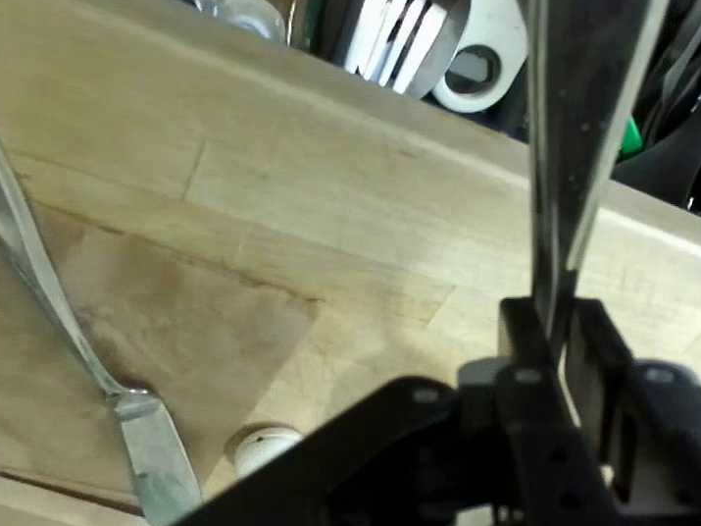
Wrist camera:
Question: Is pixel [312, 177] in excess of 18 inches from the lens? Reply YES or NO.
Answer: NO

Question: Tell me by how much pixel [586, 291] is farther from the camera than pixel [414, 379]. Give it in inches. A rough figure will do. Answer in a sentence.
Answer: Seen from the camera, pixel [586, 291] lies further off than pixel [414, 379] by about 5 inches.

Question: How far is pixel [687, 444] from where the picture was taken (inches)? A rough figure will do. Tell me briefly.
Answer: The picture puts pixel [687, 444] at a depth of 4 inches.

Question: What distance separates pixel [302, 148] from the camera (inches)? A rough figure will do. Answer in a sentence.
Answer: In this image, the depth of pixel [302, 148] is roughly 8 inches.

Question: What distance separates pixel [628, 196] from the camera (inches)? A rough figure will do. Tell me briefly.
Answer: The camera is separated from pixel [628, 196] by 9 inches.

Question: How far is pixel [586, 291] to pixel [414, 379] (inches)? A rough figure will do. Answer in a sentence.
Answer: The actual distance between pixel [586, 291] and pixel [414, 379] is close to 6 inches.

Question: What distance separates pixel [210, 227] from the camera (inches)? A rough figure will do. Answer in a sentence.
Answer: Seen from the camera, pixel [210, 227] lies at a depth of 8 inches.

